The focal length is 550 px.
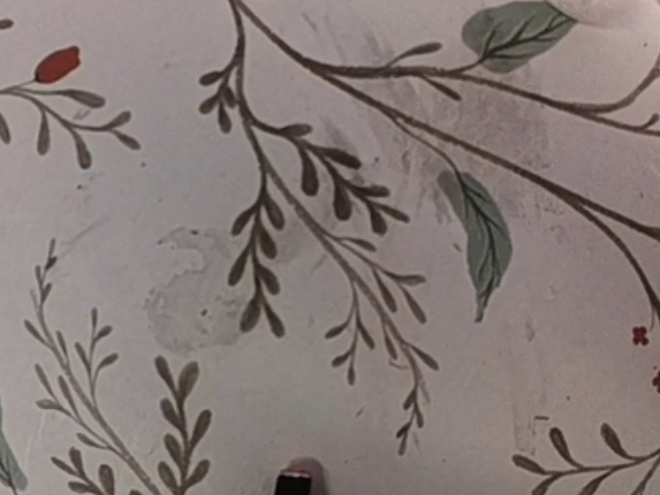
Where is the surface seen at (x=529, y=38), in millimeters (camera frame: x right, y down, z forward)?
(41, -43, 102)

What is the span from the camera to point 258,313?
97 millimetres

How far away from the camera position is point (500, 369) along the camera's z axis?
95mm

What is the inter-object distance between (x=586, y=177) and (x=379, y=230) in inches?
1.66

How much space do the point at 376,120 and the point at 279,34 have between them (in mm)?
26

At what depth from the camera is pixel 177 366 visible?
0.10 meters

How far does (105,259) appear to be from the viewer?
99mm

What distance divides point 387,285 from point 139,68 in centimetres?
6.5

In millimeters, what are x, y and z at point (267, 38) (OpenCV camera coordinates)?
(-12, -41, 103)

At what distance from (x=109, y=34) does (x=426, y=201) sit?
7.3 centimetres

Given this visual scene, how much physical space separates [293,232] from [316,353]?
0.02 m

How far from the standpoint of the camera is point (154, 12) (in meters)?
0.10

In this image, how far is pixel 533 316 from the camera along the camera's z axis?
96mm

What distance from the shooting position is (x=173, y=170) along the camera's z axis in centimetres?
10.0

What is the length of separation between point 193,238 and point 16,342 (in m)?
0.04

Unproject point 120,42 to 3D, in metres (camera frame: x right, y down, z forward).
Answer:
(-0.043, -0.043, 0.104)

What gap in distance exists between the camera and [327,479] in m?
0.09

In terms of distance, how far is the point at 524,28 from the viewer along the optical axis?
10.2 centimetres
